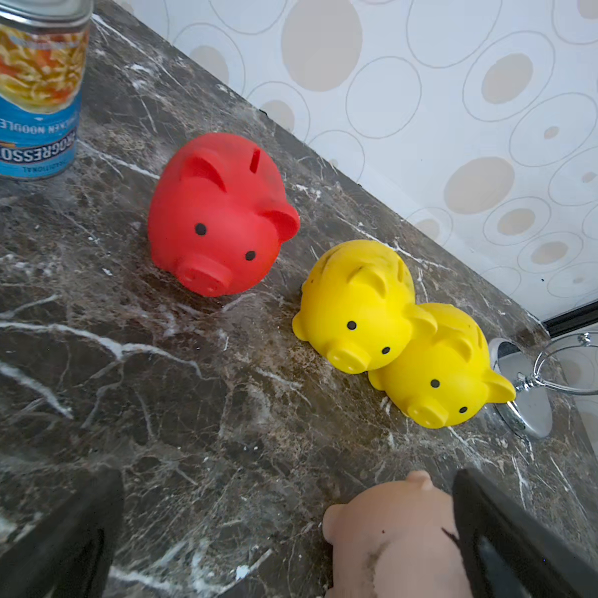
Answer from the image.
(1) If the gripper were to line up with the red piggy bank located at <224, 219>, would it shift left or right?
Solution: Easy: left.
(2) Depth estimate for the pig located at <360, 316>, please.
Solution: Roughly 263 millimetres from the viewpoint.
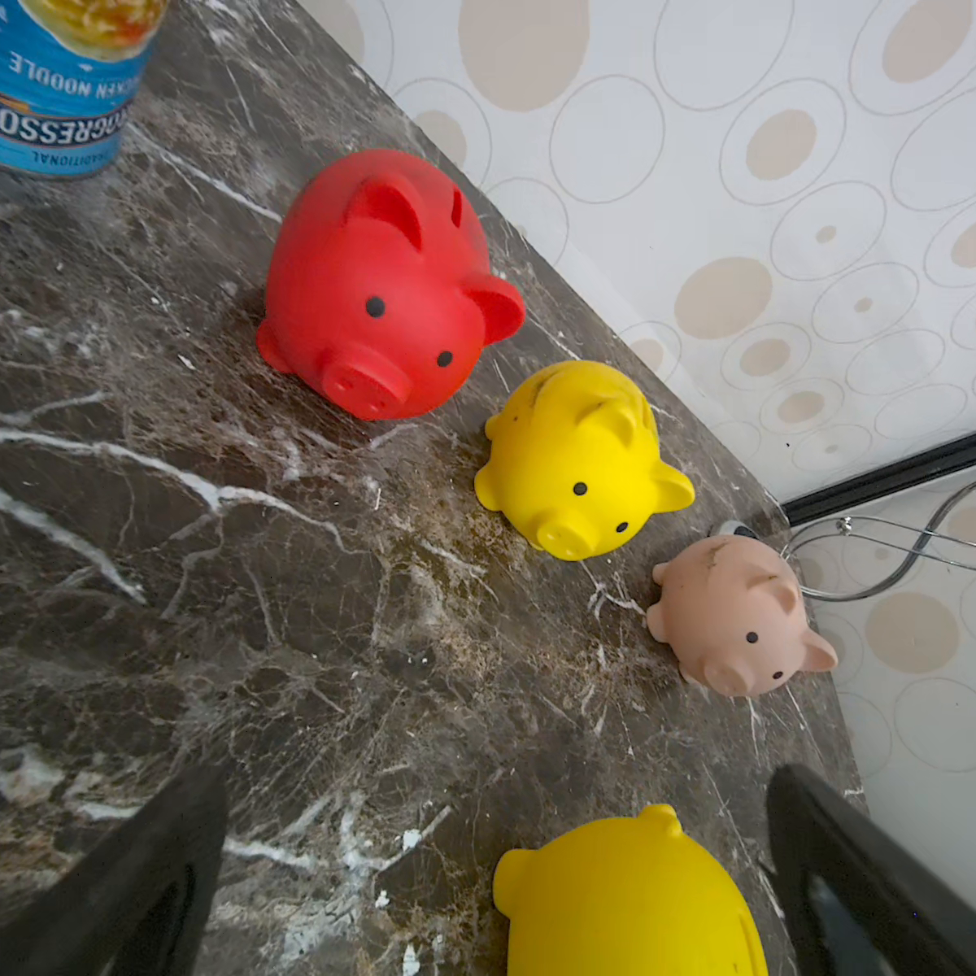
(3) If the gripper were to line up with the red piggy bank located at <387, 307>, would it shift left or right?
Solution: Easy: left.
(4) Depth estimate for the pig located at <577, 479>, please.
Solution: Roughly 290 millimetres from the viewpoint.
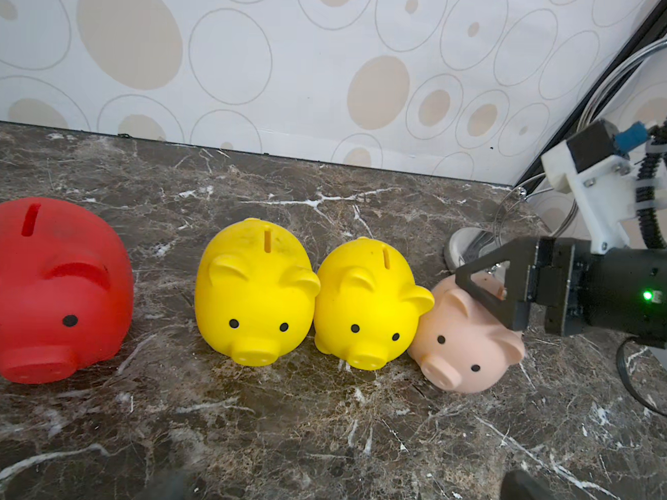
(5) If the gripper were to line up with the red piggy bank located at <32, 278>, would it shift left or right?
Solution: Easy: left.
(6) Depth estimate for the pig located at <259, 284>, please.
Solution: Roughly 248 millimetres from the viewpoint.
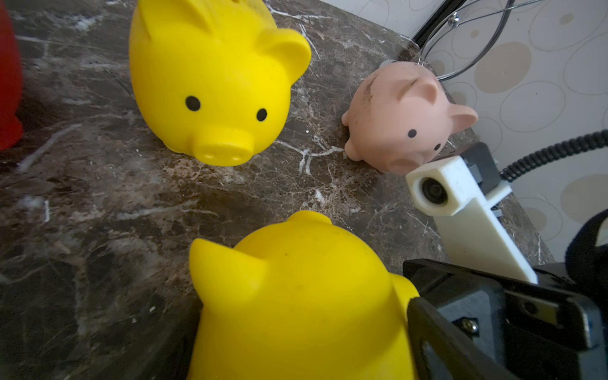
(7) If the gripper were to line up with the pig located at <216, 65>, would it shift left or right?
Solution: Easy: left.
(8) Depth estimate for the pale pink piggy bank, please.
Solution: Roughly 199 millimetres from the viewpoint.
